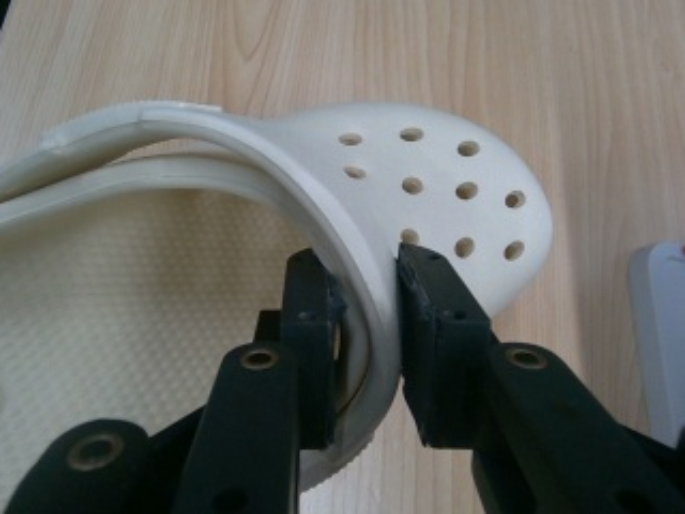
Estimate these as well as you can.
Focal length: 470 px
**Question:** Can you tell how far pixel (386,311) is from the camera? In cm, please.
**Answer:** 9.1 centimetres

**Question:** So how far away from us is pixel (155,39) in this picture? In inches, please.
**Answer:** 8.4 inches

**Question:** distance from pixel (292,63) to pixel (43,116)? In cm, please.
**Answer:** 11.8 centimetres

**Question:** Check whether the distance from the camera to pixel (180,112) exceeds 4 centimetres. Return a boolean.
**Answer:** true

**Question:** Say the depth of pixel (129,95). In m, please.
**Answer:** 0.203 metres

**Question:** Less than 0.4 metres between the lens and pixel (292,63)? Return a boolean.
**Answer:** true

